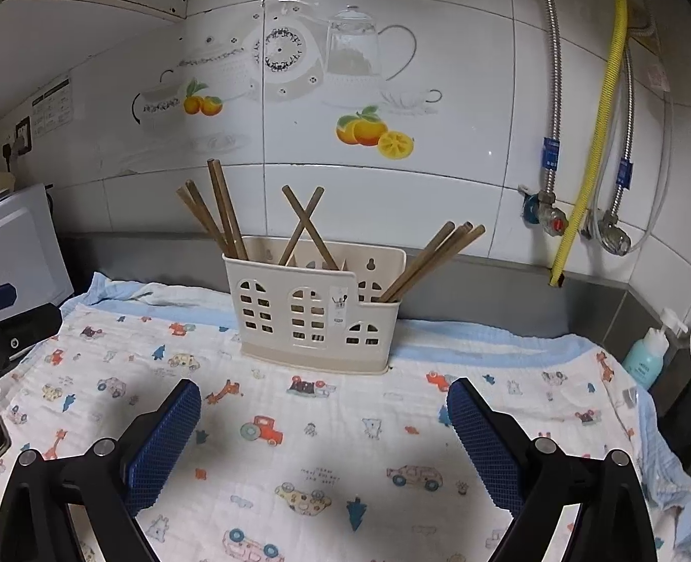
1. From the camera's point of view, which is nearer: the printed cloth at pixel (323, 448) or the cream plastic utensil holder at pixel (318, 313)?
Closer: the printed cloth
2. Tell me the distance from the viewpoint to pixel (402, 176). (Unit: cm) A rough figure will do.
Its depth is about 39 centimetres.
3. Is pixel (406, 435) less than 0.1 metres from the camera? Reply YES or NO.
NO
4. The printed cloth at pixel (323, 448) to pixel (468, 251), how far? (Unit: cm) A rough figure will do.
My estimate is 33 centimetres.
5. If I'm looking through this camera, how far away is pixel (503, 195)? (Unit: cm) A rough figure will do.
About 39 centimetres.
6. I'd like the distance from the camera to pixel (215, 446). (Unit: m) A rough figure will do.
Somewhere near 0.26 metres.
